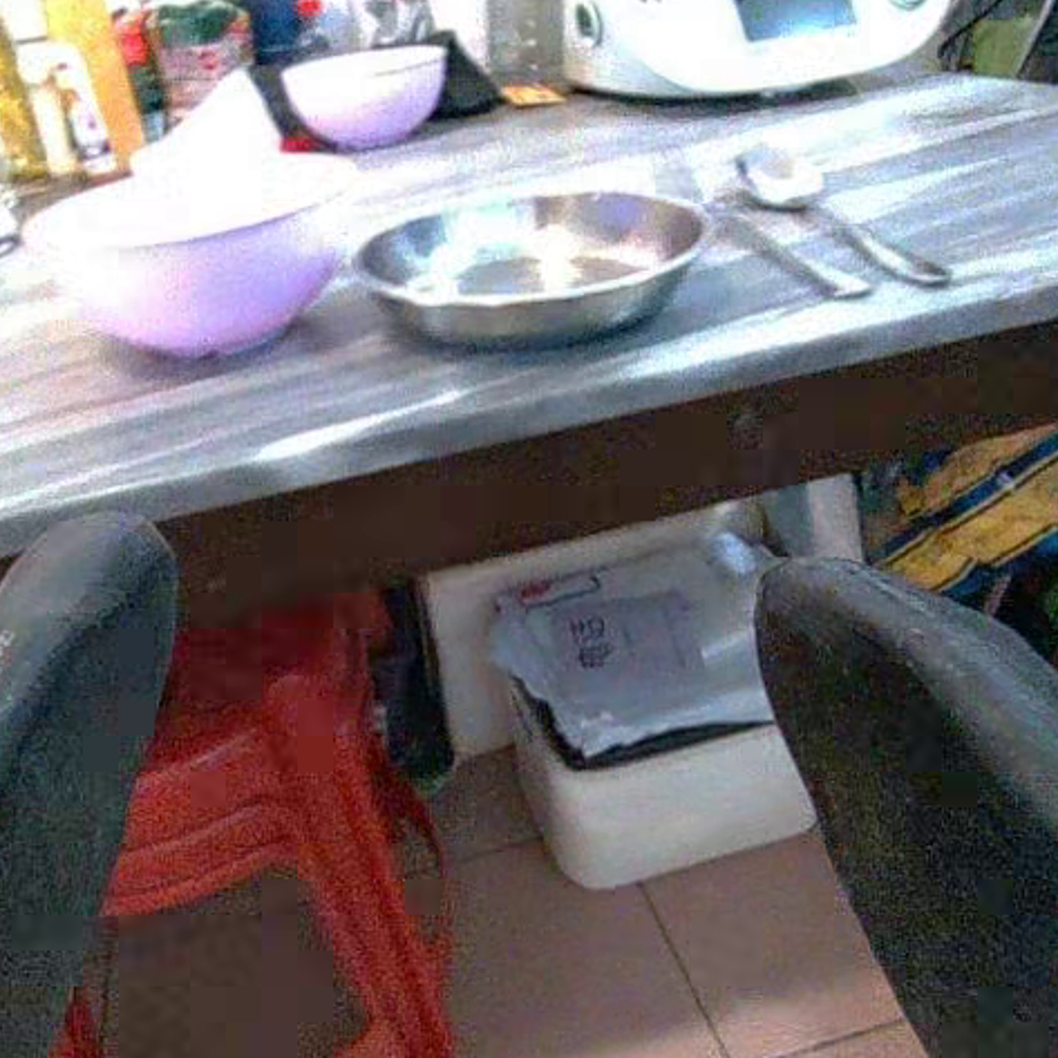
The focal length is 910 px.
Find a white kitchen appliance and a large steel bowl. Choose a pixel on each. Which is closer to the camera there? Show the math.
White kitchen appliance: at (636, 39), depth ≈ 69.6 cm
Large steel bowl: at (522, 274), depth ≈ 43.7 cm
Comparison: 43.7 < 69.6
Closer to the camera: large steel bowl
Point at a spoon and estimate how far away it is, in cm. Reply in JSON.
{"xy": [779, 180], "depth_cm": 49.4}
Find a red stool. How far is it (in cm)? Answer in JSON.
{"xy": [262, 777], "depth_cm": 59.5}
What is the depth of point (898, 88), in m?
0.709
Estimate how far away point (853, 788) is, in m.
0.083
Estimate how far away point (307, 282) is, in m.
0.389
